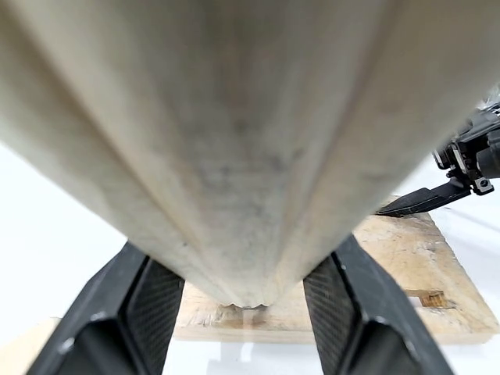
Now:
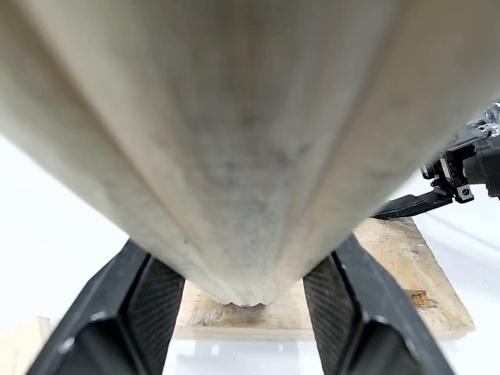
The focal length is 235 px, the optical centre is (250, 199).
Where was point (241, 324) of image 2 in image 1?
[241, 325]
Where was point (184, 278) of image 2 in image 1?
on the gripper
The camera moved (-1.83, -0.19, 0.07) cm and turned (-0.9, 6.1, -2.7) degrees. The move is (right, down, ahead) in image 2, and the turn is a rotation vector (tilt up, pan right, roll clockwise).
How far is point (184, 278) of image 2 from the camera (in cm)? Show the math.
Match in image 1: it moves with the camera, so can't triangulate
Depth ~ 7.9 cm
